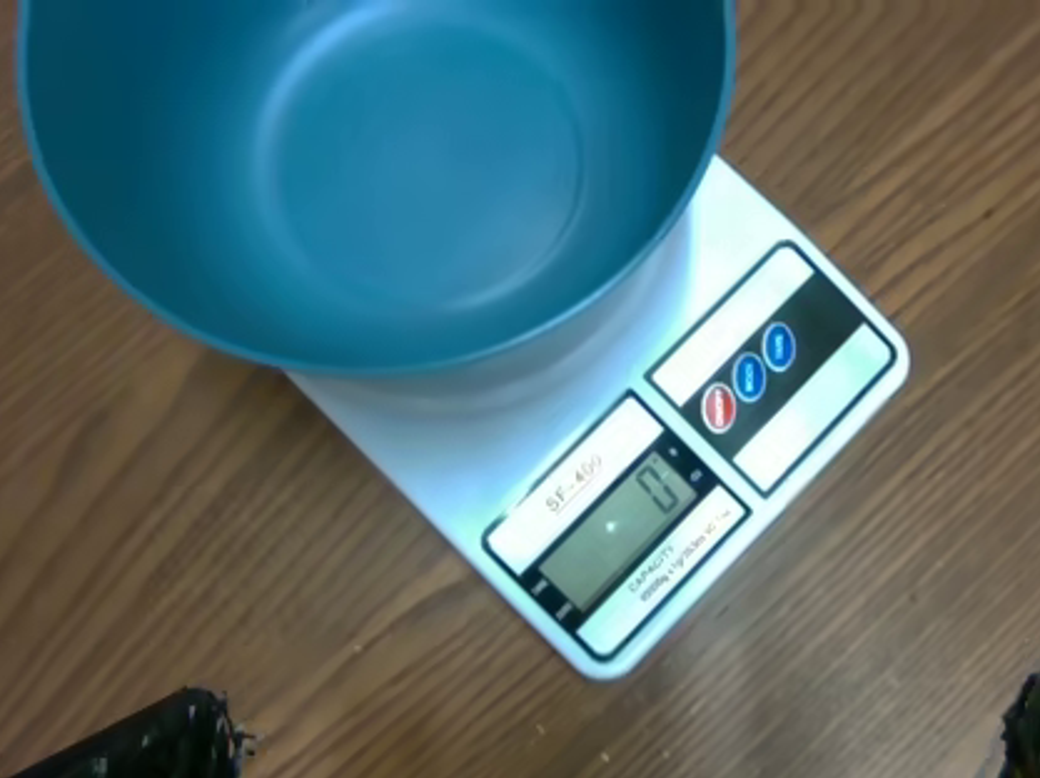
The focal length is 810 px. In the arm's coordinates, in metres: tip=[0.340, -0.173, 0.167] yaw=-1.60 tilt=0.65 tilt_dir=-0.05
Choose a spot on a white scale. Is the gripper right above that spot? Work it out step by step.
White scale: at (607, 452)
Spot straight below the gripper: (618, 657)
Offset right in the picture ≈ -0.004 m
Offset up in the picture ≈ 0.063 m
Picture right, in the arm's axes = (cos(yaw), sin(yaw)) = (cos(-1.60), sin(-1.60)) = (-0.029, -1.000)
Picture up, in the arm's axes = (-sin(yaw), cos(yaw)) = (1.000, -0.029)
Move = offset right × picture right + offset up × picture up = -0.004 × (-0.029, -1.000) + 0.063 × (1.000, -0.029) = (0.063, 0.002) m
New position = tip + move = (0.340, -0.173) + (0.063, 0.002) = (0.403, -0.171) m
Length of the move = √(0.063² + 0.002²) = 0.063 m
Lined up (within 0.02 m)? 0.063 ≥ 0.02, so no
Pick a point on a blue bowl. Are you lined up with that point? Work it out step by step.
Blue bowl: at (362, 178)
Spot straight below the gripper: (618, 657)
Offset right in the picture ≈ -0.081 m
Offset up in the picture ≈ 0.145 m
Picture right, in the arm's axes = (cos(yaw), sin(yaw)) = (cos(-1.60), sin(-1.60)) = (-0.029, -1.000)
Picture up, in the arm's axes = (-sin(yaw), cos(yaw)) = (1.000, -0.029)
Move = offset right × picture right + offset up × picture up = -0.081 × (-0.029, -1.000) + 0.145 × (1.000, -0.029) = (0.147, 0.077) m
New position = tip + move = (0.340, -0.173) + (0.147, 0.077) = (0.487, -0.096) m
Length of the move = √(0.147² + 0.077²) = 0.166 m
Lined up (within 0.02 m)? 0.166 ≥ 0.02, so no
